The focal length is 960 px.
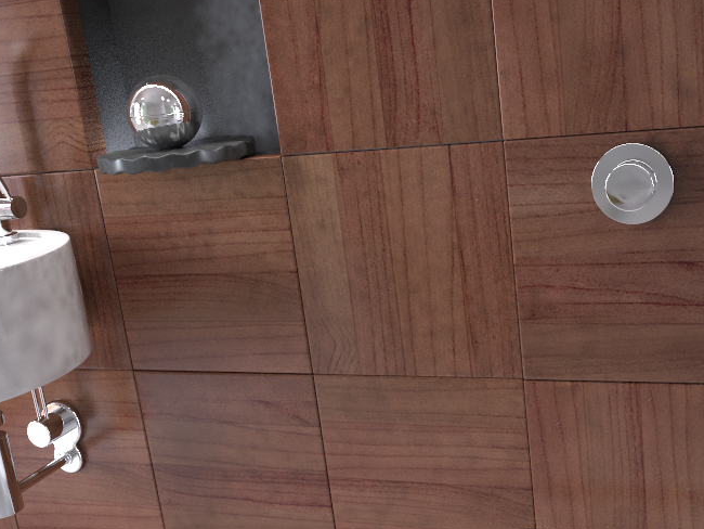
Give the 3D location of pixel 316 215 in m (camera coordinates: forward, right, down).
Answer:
(1.33, -0.05, -0.07)

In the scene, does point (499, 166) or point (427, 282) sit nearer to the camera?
point (499, 166)

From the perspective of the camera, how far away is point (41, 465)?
1.67 metres

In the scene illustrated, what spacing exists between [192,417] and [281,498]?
0.19m

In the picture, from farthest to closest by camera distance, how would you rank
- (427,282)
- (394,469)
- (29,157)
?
(29,157) > (394,469) > (427,282)

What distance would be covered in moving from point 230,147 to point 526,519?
66cm

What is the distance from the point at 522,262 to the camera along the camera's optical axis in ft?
4.01

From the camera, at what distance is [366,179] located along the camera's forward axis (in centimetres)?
129

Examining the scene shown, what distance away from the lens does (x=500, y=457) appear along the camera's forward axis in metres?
1.31

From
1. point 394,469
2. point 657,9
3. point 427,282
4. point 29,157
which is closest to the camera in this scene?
point 657,9

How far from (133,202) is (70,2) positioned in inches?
11.7

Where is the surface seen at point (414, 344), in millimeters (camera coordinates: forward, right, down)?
(1320, 86, 110)

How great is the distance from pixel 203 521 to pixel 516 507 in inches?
20.9

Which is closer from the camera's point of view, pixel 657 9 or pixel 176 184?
pixel 657 9

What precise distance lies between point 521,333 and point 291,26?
0.50m

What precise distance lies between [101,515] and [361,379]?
1.89 feet

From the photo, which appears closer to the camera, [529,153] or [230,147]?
[529,153]

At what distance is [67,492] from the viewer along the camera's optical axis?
1.66 metres

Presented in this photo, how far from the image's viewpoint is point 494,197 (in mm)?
1221

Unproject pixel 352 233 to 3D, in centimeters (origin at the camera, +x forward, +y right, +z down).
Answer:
(132, 0, -4)

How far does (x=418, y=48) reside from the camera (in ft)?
3.98

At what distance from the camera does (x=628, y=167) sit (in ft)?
3.63

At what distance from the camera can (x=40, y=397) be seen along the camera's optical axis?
1566 mm
